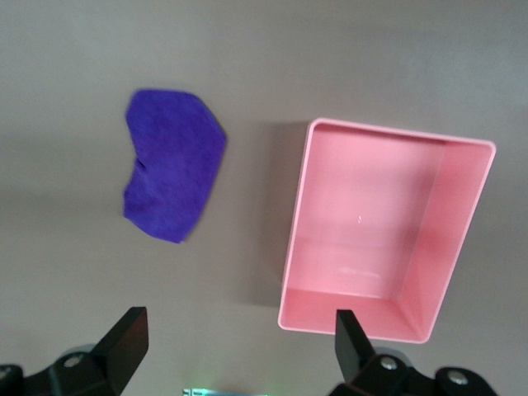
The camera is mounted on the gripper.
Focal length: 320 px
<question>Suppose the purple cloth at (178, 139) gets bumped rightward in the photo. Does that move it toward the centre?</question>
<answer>yes</answer>
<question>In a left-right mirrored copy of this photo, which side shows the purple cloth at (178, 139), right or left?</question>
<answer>right</answer>
